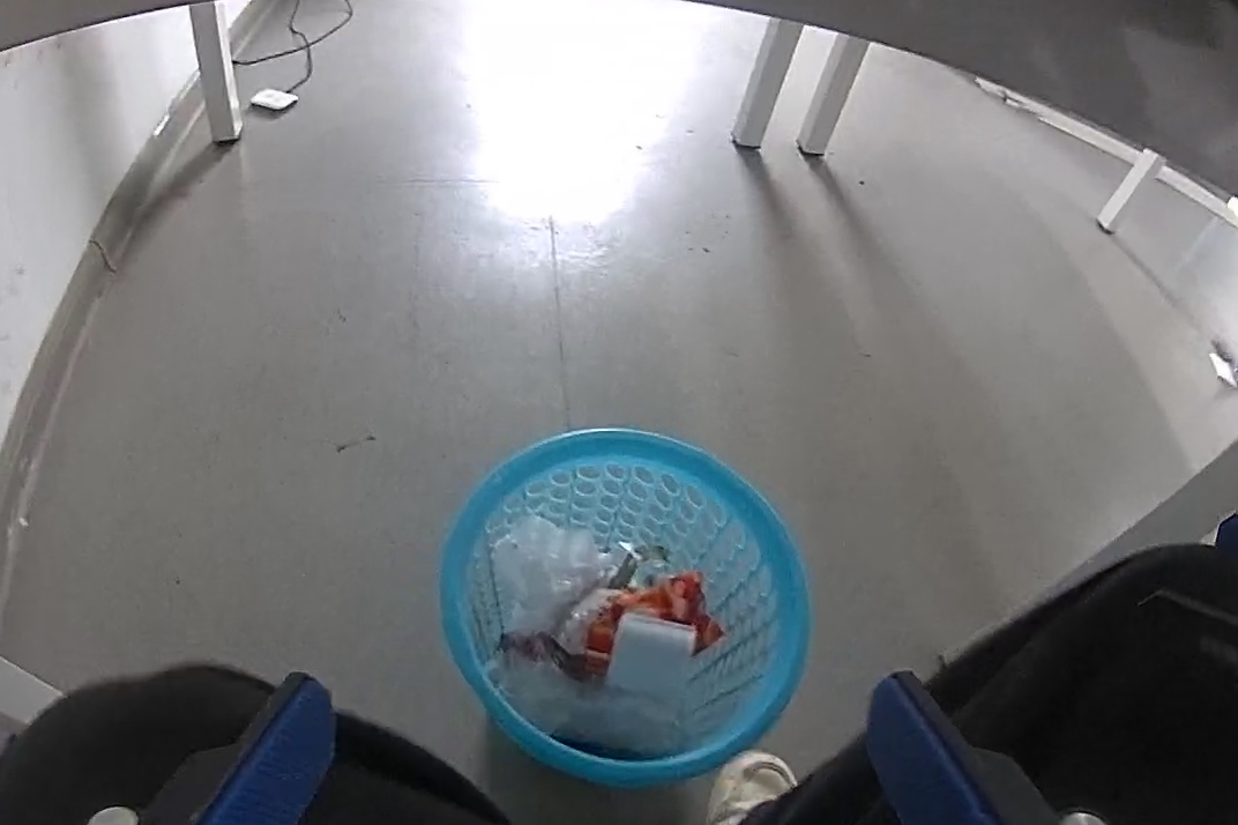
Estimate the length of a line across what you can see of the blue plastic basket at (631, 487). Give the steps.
Real size ≈ 26.5 cm
Opposite edges: (525, 451), (728, 759)
Size in pixels = √((728 - 525)² + (759 - 451)²) = 369 px
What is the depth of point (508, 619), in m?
0.547
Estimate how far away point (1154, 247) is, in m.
1.572
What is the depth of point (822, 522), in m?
0.840
